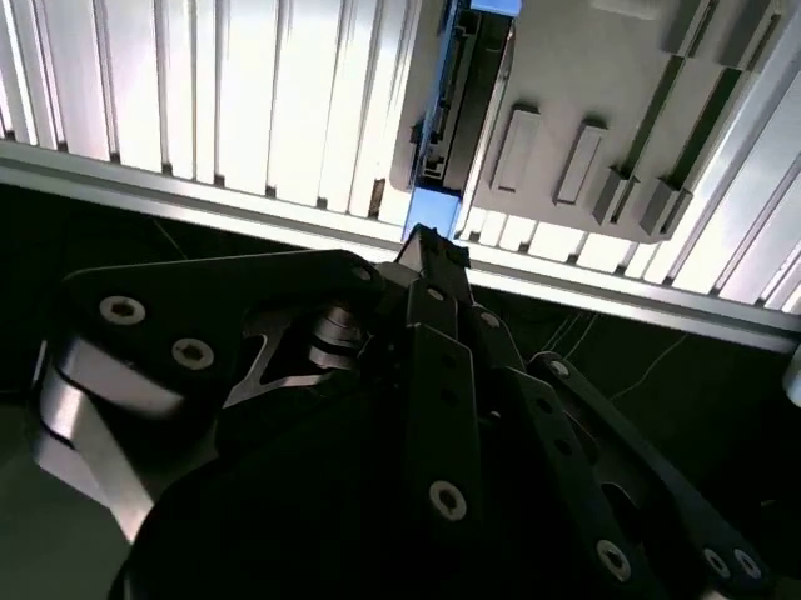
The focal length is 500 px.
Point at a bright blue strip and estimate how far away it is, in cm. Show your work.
Location: (434, 209)
Edge pixels: (408, 212), (455, 222)
Span in pixels = √((455 - 408)² + (222 - 212)²) = 48 px
Physical span ≈ 2.0 cm
Distance from the camera = focal length × physical span / span in pixels = 500 × 2.0 / 48 = 20.8 cm
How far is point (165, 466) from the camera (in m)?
0.07
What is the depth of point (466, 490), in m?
0.07
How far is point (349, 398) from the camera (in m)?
0.09
